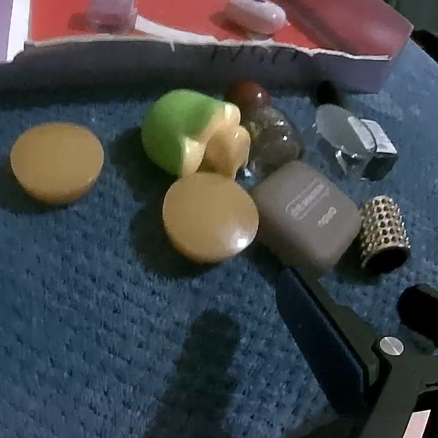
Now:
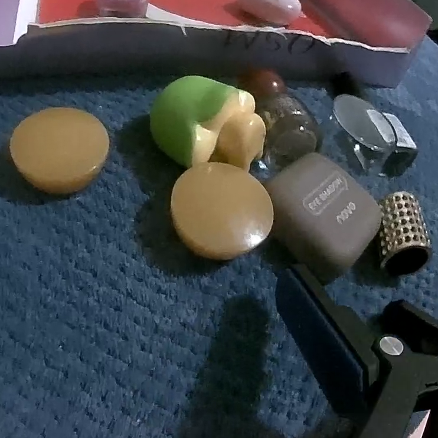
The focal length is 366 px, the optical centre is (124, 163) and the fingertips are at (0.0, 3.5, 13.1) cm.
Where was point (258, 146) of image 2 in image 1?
[243, 155]
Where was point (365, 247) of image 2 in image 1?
[346, 248]
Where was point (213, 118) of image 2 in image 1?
[201, 131]
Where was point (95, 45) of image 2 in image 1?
[88, 61]
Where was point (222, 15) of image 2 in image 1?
[208, 26]
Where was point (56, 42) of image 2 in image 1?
[51, 59]
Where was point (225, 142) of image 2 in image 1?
[212, 154]
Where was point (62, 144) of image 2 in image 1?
[59, 157]
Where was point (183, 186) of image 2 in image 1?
[174, 195]
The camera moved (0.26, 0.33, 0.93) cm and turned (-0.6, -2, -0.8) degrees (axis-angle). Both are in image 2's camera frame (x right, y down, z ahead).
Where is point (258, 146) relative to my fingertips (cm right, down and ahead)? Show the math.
Same point in image 1: (243, 155)
Lens distortion: small
With the camera's turn undone = (243, 155) rotated by (0.6, 2, 0.8) degrees = (257, 153)
Parallax in y = 153 - 146 = 7 px, too small to triangulate
Estimated depth ≈ 14.0 cm
Right of the camera ≈ 5.4 cm
Down from the camera ≈ -0.7 cm
Offset = (right, down, depth) - fingertips = (5.4, -0.7, 14.0) - (0.0, 3.5, 13.1) = (5.4, -4.2, 0.9) cm
Between the fingers? no
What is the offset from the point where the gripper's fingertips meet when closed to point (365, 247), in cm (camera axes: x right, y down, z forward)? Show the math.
Same point in image 1: (346, 248)
Lens distortion: too large to triangulate
Estimated depth ≈ 11.7 cm
Right of the camera ≈ 9.4 cm
Down from the camera ≈ 3.3 cm
Offset = (right, down, depth) - fingertips = (9.4, 3.3, 11.7) - (0.0, 3.5, 13.1) = (9.4, -0.2, -1.4) cm
Between the fingers? no
